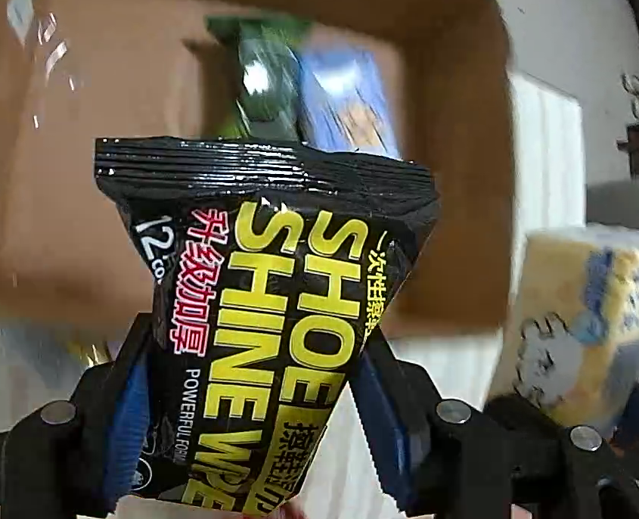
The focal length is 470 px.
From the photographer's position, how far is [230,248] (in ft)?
0.318

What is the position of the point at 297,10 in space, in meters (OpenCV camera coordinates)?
(-0.013, -0.190, 0.321)

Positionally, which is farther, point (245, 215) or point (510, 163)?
point (510, 163)

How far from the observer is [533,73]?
1.341 metres

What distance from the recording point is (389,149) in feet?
1.052

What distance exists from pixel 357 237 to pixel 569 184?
479 millimetres

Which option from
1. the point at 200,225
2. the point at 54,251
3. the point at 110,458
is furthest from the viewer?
the point at 54,251

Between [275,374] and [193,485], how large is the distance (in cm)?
4.3

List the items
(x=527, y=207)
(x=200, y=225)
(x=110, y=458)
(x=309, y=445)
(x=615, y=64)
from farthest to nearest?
1. (x=615, y=64)
2. (x=527, y=207)
3. (x=309, y=445)
4. (x=200, y=225)
5. (x=110, y=458)

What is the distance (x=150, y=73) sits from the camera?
29.2cm

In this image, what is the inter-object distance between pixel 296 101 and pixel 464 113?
0.130 m

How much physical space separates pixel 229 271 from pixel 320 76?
23.5 centimetres

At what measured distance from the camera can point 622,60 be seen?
5.230 ft

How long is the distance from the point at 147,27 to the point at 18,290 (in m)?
0.205

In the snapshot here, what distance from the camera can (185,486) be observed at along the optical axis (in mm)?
113

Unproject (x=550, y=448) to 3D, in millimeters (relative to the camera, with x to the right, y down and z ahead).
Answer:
(50, 41, 84)

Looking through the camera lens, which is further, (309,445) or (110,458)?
(309,445)

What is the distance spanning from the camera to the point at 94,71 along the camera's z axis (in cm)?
27.4

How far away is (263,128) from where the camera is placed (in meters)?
0.284

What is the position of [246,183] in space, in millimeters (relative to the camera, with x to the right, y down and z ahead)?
(-16, -16, 99)

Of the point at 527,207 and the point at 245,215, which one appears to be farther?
the point at 527,207

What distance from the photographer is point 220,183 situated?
0.322 ft

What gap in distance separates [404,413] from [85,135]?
10.99 inches
